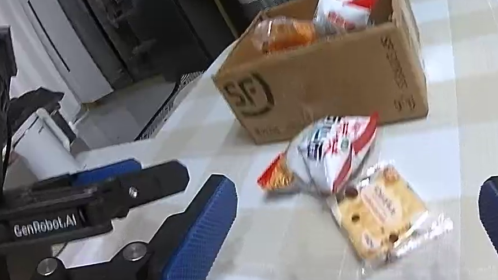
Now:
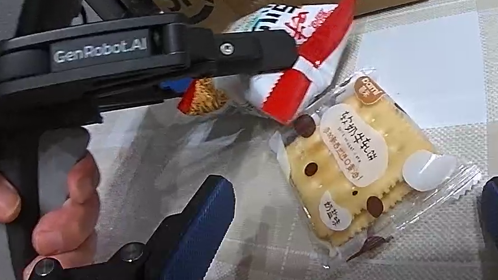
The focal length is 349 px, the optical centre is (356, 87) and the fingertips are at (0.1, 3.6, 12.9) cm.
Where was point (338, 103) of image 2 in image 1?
[372, 180]
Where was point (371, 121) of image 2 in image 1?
[392, 192]
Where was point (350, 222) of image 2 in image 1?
[378, 247]
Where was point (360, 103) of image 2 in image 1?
[386, 181]
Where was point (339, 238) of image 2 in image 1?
[370, 256]
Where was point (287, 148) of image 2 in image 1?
[339, 205]
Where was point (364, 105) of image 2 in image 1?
[388, 183]
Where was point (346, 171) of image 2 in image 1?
[377, 219]
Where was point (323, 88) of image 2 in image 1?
[356, 169]
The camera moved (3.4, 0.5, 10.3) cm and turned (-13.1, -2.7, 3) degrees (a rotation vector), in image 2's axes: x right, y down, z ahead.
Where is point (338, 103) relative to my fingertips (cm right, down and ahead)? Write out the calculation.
In image 1: (372, 180)
Lens distortion: small
Corrected for the turn = (372, 180) rotated by (13.1, 2.7, -3) degrees = (390, 97)
Parallax in x = 390 − 338 = 52 px
Pixels from centre = 390 − 356 = 34 px
Depth = (focal length × move right − pixels from centre × move ahead) / parallax = (349 × 3.4 − 34 × 10.3) / 52 = (1186.6 − 350.2) / 52 = 836.4 / 52 = 16.1 cm
Right of the camera = (x − centre x) × depth / focal length = (338 − 356) × 16.1 / 349 = -0.8 cm
Down from the camera = (y − centre y) × depth / focal length = (103 − 87) × 16.1 / 349 = 0.7 cm
From the fingertips = (right, down, depth) − fingertips = (-0.8, 0.7, 16.1) − (0.1, 3.6, 12.9) = (-0.9, -2.9, 3.2) cm
Would closing now pinch that exact spot? no
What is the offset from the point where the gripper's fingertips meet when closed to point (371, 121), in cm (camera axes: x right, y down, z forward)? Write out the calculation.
In image 1: (392, 192)
Lens distortion: too large to triangulate
Depth ≈ 14.4 cm
Right of the camera = (x − centre x) × depth / focal length = (371 − 356) × 14.4 / 349 = 0.6 cm
Down from the camera = (y − centre y) × depth / focal length = (121 − 87) × 14.4 / 349 = 1.4 cm
From the fingertips = (right, down, depth) − fingertips = (0.6, 1.4, 14.4) − (0.1, 3.6, 12.9) = (0.5, -2.2, 1.5) cm
Would closing now pinch that exact spot? no
